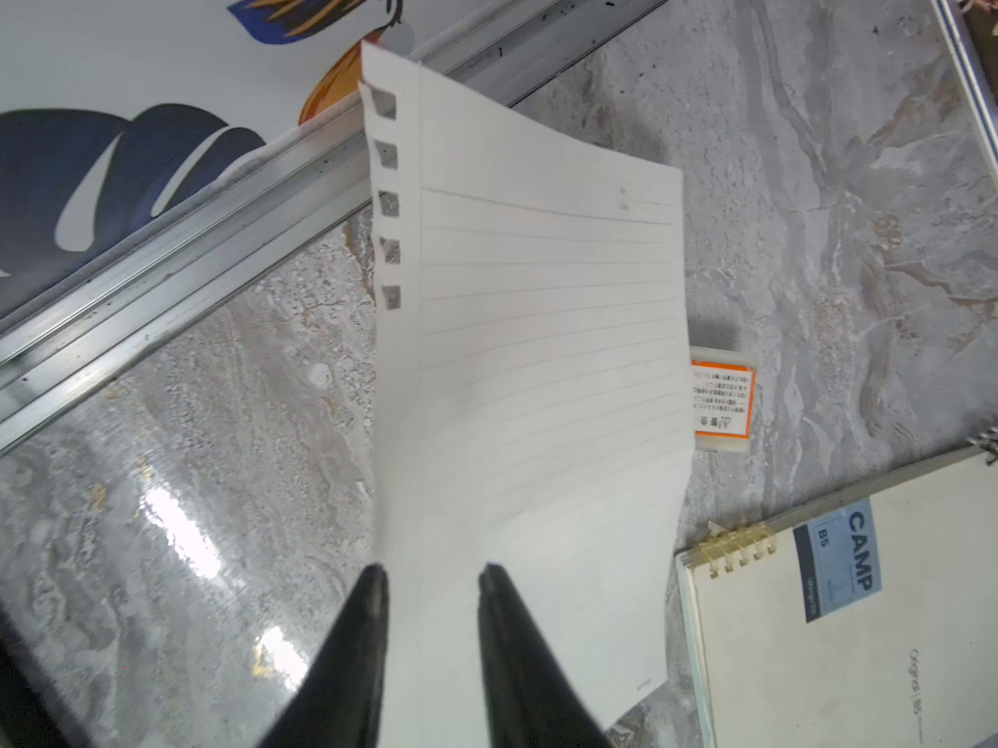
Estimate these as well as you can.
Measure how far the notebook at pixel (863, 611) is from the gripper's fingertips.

32.1 cm

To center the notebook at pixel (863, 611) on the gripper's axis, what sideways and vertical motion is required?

right 26.1 cm and down 15.9 cm

